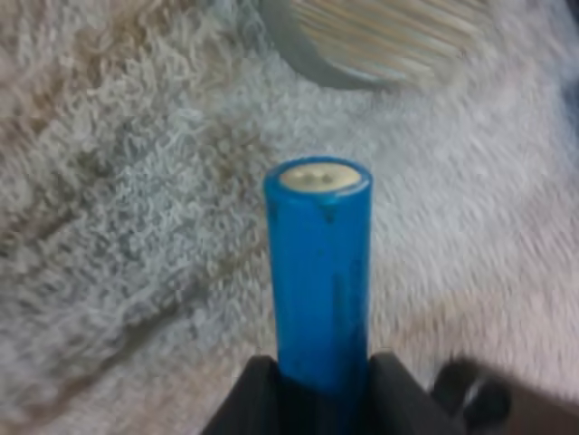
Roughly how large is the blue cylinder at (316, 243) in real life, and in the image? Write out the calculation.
Actual size ≈ 3.5 cm
Edge pixels: (312, 388), (319, 157)
Size in the image = √((319 - 312)² + (388 - 157)²) = 231 px
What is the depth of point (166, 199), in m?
0.142
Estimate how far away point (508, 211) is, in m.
0.163
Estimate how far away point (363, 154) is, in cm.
15.0
